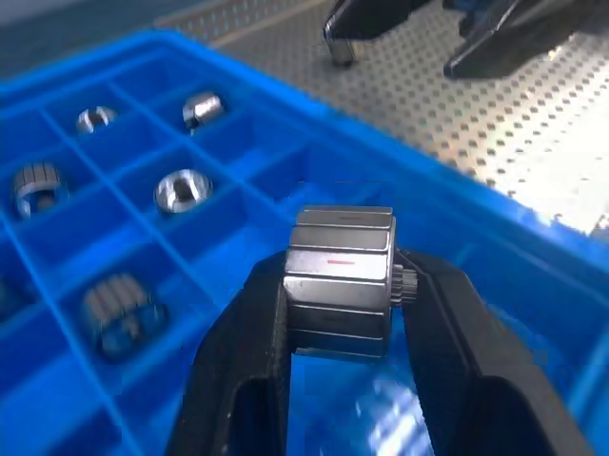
Operator: Tell me the distance between the surface at [179, 188] and the surface at [60, 237]. (Unit: cm) Number only.
Robot: 7.0
Operator: Determine the distance from the surface at [349, 261] to the surface at [139, 178]. (Unit: cm) Number only.
Robot: 18.4
Operator: Next: the surface at [139, 178] or the surface at [557, 19], which is closer to the camera?
Robot: surface at [557, 19]
Operator: Quick one: depth of the surface at [77, 70] in cm? Number only.
Robot: 26.8
Operator: Find the distance between the surface at [349, 261] and the camera. (Unit: cm) Number only.
Robot: 7.9
